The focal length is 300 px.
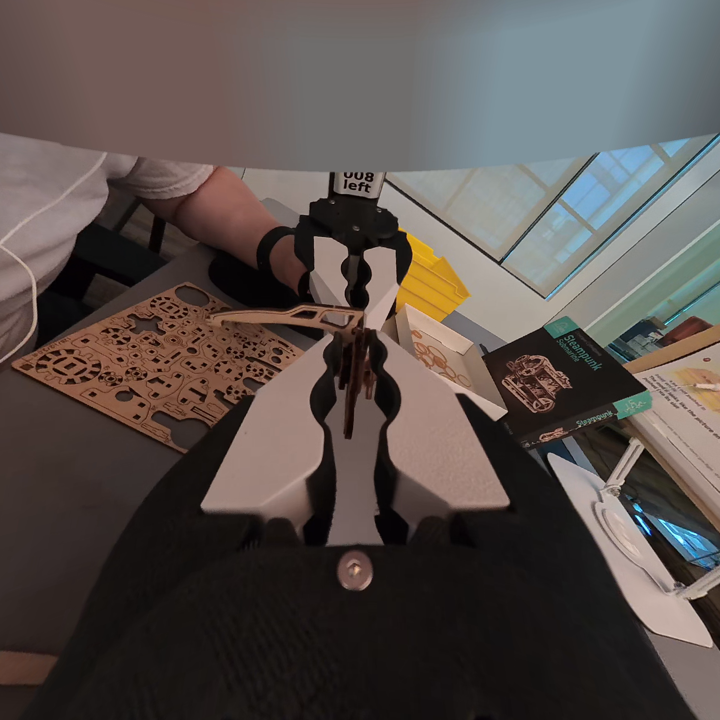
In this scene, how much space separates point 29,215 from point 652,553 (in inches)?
30.24

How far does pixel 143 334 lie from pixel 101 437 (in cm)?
9.2

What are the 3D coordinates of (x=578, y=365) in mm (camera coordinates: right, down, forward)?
(319, 8, 440)

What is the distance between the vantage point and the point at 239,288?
13.55 inches

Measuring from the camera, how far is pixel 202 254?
1.212ft

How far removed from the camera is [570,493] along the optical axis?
443 mm

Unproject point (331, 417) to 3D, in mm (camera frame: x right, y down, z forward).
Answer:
(-27, 55, 293)

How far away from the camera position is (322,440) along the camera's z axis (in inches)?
3.10

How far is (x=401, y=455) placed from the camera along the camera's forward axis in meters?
0.075

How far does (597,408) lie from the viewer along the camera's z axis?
38.6 centimetres

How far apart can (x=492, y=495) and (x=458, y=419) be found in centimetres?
2.4

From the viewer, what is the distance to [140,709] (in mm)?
38

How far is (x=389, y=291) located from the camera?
0.663 ft

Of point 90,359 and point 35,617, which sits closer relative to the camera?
point 35,617

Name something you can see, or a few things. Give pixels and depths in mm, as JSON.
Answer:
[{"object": "punched-out parts sheet", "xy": [156, 362], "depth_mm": 231}]

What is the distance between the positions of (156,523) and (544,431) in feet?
1.506

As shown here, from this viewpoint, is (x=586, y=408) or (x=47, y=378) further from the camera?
(x=586, y=408)

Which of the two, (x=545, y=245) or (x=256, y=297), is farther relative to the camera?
(x=545, y=245)
